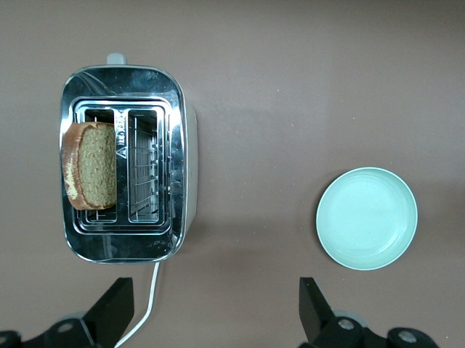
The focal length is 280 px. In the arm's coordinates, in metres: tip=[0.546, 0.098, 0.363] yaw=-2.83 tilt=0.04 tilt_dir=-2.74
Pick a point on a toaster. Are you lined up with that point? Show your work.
Toaster: pixel (138, 98)
Spot straight below the gripper: (222, 193)
Offset right in the picture ≈ -0.096 m
Offset up in the picture ≈ 0.144 m
Picture right, in the arm's axes = (cos(yaw), sin(yaw)) = (cos(-2.83), sin(-2.83)) = (-0.952, -0.307)
Picture up, in the arm's axes = (-sin(yaw), cos(yaw)) = (0.307, -0.952)
Move = offset right · picture right + offset up · picture up = -0.096 · (-0.952, -0.307) + 0.144 · (0.307, -0.952) = (0.136, -0.108) m
New position = tip + move = (0.546, 0.098) + (0.136, -0.108) = (0.682, -0.010) m
Length of the move = √(0.136² + (-0.108)²) = 0.174 m
Lined up (within 0.02 m)? 0.174 ≥ 0.02, so no
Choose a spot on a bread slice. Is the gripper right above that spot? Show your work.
Bread slice: pixel (88, 145)
Spot straight below the gripper: (222, 193)
Offset right in the picture ≈ -0.147 m
Offset up in the picture ≈ 0.087 m
Picture right, in the arm's axes = (cos(yaw), sin(yaw)) = (cos(-2.83), sin(-2.83)) = (-0.952, -0.307)
Picture up, in the arm's axes = (-sin(yaw), cos(yaw)) = (0.307, -0.952)
Move = offset right · picture right + offset up · picture up = -0.147 · (-0.952, -0.307) + 0.087 · (0.307, -0.952) = (0.167, -0.038) m
New position = tip + move = (0.546, 0.098) + (0.167, -0.038) = (0.713, 0.060) m
Length of the move = √(0.167² + (-0.038)²) = 0.171 m
Lined up (within 0.02 m)? 0.171 ≥ 0.02, so no
